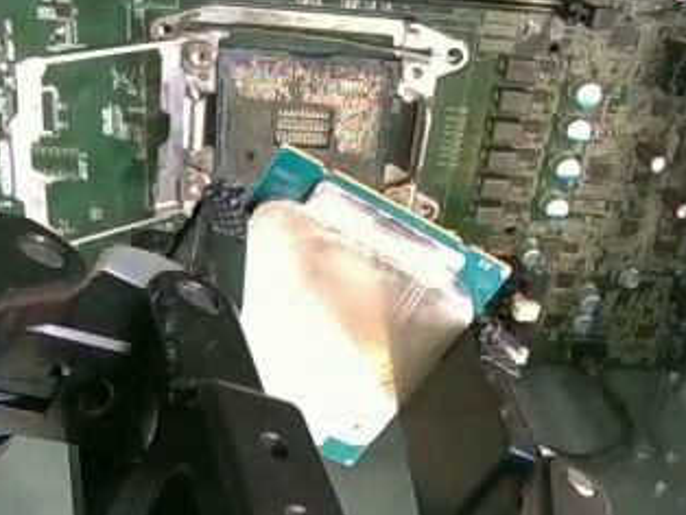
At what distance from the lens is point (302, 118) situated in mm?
298

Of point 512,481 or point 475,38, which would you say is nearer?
point 512,481

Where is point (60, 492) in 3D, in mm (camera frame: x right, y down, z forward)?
(-89, 74, 262)

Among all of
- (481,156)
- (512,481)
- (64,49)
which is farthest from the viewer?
(481,156)

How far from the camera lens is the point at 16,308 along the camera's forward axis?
0.300ft

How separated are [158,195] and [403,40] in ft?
0.324

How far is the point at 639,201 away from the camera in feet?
1.055

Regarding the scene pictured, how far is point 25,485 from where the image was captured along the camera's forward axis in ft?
0.862

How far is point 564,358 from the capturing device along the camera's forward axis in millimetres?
354

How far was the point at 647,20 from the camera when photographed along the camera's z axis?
0.291m

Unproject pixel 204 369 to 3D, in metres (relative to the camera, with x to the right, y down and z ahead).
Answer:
(-0.016, 0.013, 0.095)

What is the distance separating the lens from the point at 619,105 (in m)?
0.304

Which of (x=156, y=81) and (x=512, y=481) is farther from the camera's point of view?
(x=156, y=81)

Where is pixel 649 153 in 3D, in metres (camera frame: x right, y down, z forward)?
(0.103, -0.034, 0.304)

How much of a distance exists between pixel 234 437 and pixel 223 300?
0.117 ft

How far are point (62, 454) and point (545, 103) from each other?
0.656ft

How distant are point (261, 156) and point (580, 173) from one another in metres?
0.112

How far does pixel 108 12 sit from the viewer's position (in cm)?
28.2

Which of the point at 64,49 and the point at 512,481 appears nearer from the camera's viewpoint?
the point at 512,481

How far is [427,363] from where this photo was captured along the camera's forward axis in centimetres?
15.2

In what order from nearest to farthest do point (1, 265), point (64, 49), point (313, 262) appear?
point (1, 265)
point (313, 262)
point (64, 49)

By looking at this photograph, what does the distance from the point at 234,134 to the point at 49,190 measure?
72mm
